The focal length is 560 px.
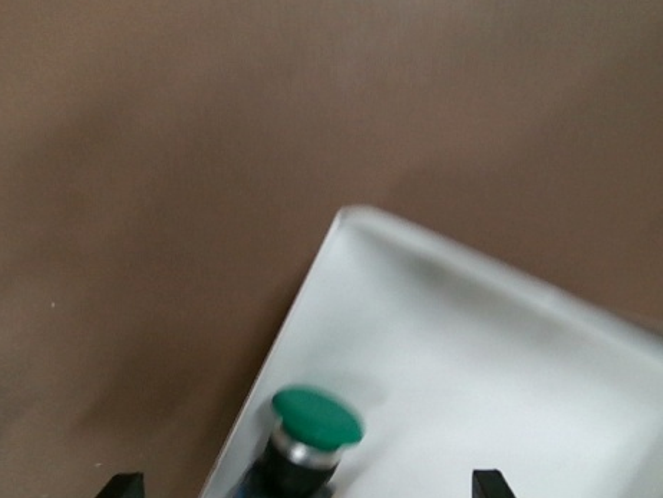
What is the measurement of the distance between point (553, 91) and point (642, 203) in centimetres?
8.3

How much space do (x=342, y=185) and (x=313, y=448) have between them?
0.446ft

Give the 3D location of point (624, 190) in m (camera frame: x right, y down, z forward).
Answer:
(0.167, -0.033, 0.312)

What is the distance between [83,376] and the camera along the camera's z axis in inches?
11.55

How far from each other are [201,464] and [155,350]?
69mm

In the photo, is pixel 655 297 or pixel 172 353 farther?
pixel 655 297

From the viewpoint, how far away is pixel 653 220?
0.314 meters

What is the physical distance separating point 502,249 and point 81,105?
0.234 metres

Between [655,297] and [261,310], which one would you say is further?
[655,297]

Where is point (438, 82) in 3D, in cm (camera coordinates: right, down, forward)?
(5.7, -8.9, 29.9)

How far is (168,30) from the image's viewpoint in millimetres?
287

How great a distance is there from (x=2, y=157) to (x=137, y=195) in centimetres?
6.8

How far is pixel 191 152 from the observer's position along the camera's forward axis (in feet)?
0.954

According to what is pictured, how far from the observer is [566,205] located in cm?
31.0

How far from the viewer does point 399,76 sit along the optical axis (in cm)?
29.8

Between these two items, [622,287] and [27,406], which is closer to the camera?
[27,406]

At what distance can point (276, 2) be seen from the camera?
289mm

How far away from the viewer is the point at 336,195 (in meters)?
0.301

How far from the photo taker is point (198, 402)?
0.299m

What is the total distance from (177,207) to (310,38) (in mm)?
111

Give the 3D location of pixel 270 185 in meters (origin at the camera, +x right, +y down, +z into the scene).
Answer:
(-0.032, -0.033, 0.298)
